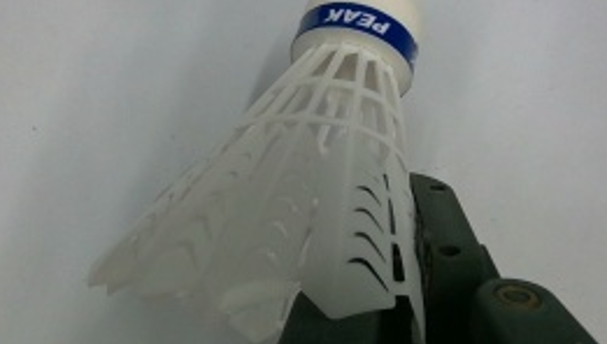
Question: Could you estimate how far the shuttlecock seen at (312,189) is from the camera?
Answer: 8.4 cm

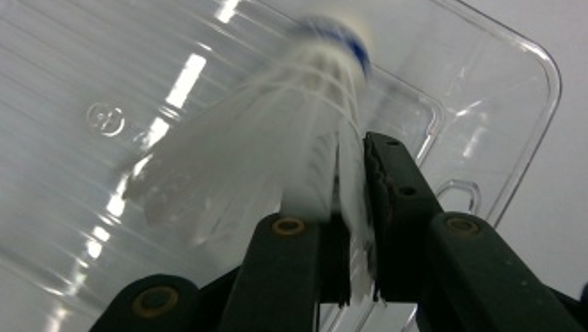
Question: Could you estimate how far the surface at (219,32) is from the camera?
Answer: 16.5 cm

